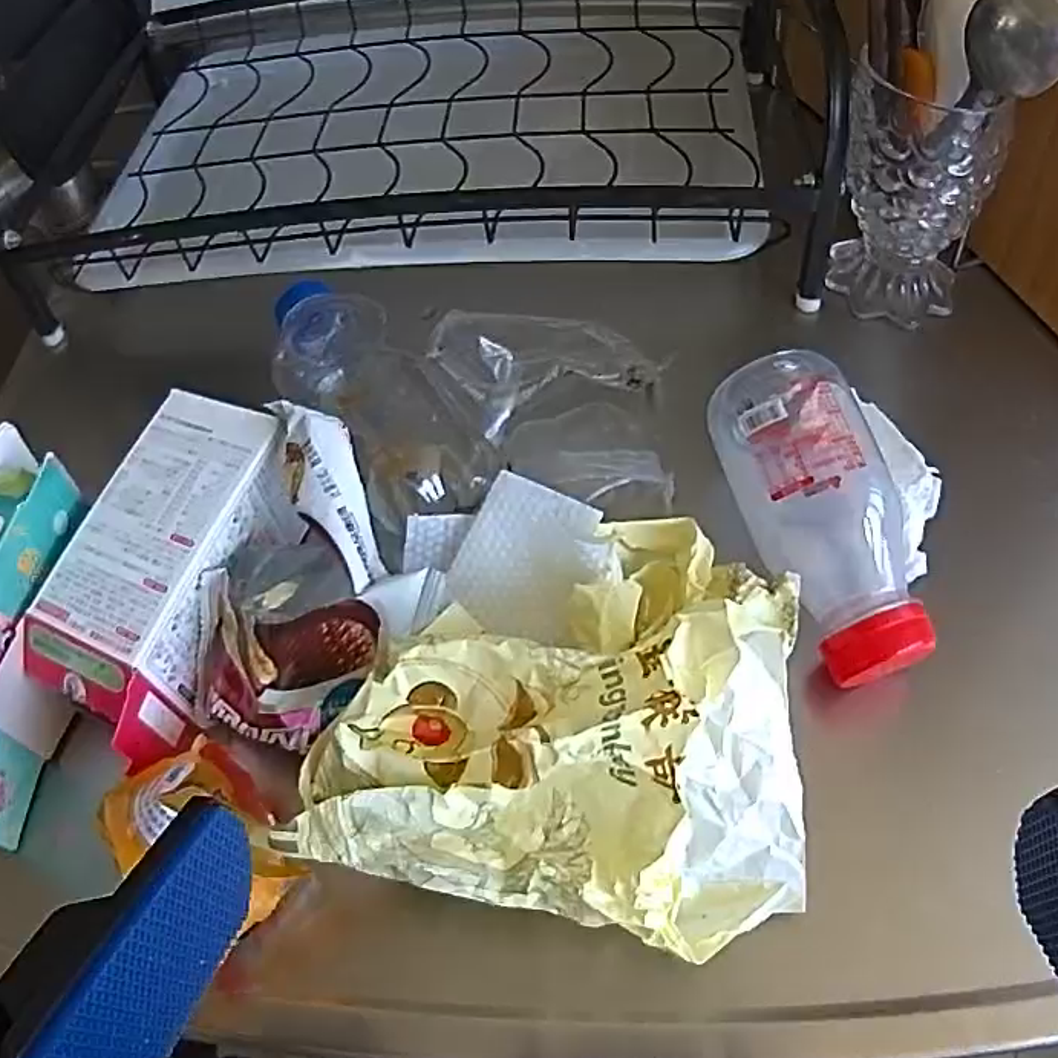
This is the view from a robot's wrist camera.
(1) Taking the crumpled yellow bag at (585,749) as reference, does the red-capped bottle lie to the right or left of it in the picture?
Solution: right
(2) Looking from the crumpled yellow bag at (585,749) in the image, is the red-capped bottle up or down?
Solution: up
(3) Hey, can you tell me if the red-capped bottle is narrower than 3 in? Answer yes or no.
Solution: yes
